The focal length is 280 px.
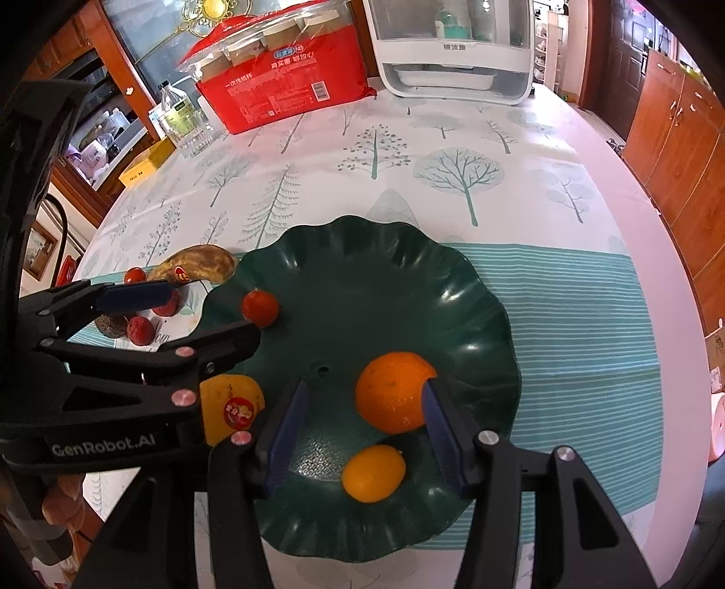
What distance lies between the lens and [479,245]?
0.21m

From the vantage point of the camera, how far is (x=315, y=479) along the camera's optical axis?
0.500 feet

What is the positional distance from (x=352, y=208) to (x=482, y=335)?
0.565 ft

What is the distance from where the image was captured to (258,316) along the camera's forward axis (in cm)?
19.4

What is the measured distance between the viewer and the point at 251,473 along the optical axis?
0.214ft

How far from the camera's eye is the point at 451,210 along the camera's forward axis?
0.23 metres

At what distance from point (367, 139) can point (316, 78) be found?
183mm

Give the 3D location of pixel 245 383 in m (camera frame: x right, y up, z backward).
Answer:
(-0.074, -0.045, -0.159)

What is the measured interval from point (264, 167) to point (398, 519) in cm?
41.2

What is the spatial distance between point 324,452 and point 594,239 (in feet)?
0.97

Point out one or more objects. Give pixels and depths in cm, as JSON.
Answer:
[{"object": "orange", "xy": [393, 392], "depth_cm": 13.7}, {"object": "small yellow-orange fruit", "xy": [373, 472], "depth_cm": 12.8}]

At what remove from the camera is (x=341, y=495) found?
14.4cm

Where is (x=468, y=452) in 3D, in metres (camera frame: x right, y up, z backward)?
(0.032, -0.043, -0.072)

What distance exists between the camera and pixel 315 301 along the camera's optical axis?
0.678 ft

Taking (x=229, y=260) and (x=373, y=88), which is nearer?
(x=229, y=260)

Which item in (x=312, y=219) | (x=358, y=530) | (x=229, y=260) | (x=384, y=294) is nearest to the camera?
(x=358, y=530)

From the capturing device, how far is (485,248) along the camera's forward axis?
0.21 meters
